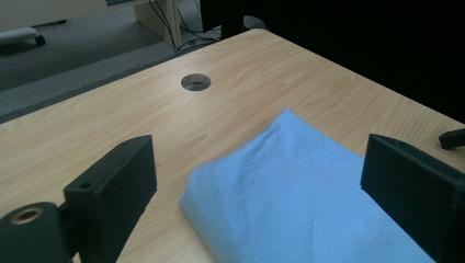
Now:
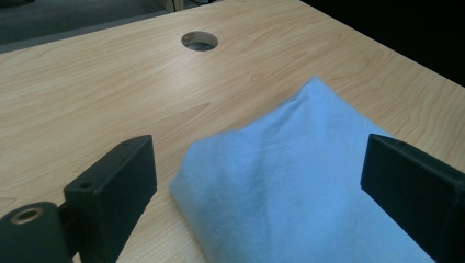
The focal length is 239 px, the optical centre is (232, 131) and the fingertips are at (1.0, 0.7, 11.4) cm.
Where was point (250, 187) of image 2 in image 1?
[235, 197]
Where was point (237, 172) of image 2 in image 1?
[225, 187]
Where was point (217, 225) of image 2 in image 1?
[213, 224]
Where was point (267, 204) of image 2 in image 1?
[247, 208]
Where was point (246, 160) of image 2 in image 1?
[230, 179]
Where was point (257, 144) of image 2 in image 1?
[238, 166]
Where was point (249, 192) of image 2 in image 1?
[234, 200]
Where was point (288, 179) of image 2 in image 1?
[263, 190]
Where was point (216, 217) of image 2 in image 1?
[212, 219]
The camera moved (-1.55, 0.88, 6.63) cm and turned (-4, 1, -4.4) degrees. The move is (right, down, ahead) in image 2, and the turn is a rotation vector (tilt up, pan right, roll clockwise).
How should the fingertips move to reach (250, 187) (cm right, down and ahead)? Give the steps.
Match in image 1: (235, 197)
Lens distortion: small
With the camera's turn undone = (235, 197) rotated by (4, -1, 4.4) degrees = (226, 179)
Disparity in x = 226 - 250 = -24 px
Pixels from centre = 226 - 232 = -6 px
Depth = (focal length * move right - pixels from centre * move ahead) / disparity = (239 * (-1.55) - (-6) * 6.63) / (-24) = (-370.45 - (-39.78)) / (-24) = -330.67 / (-24) = 13.8 cm
Right of the camera = (x - centre x) * depth / focal length = (250 - 232) * 13.8 / 239 = 1.0 cm
Down from the camera = (y - centre y) * depth / focal length = (187 - 131) * 13.8 / 239 = 3.2 cm
Offset = (right, down, depth) - fingertips = (1.0, 3.2, 13.8) - (1.0, 0.7, 11.4) = (0.0, 2.5, 2.4) cm
Between the fingers? no
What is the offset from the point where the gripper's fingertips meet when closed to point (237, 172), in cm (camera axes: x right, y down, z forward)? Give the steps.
Match in image 1: (225, 187)
Lens distortion: small
With the camera's turn undone = (225, 187) rotated by (4, -1, 4.4) degrees = (217, 169)
Disparity in x = 217 - 237 = -20 px
Pixels from centre = 217 - 232 = -15 px
Depth = (focal length * move right - pixels from centre * move ahead) / disparity = (239 * (-1.55) - (-15) * 6.63) / (-20) = (-370.45 - (-99.45)) / (-20) = -271 / (-20) = 13.6 cm
Right of the camera = (x - centre x) * depth / focal length = (237 - 232) * 13.6 / 239 = 0.3 cm
Down from the camera = (y - centre y) * depth / focal length = (172 - 131) * 13.6 / 239 = 2.3 cm
Offset = (right, down, depth) - fingertips = (0.3, 2.3, 13.6) - (1.0, 0.7, 11.4) = (-0.7, 1.6, 2.2) cm
Between the fingers? no
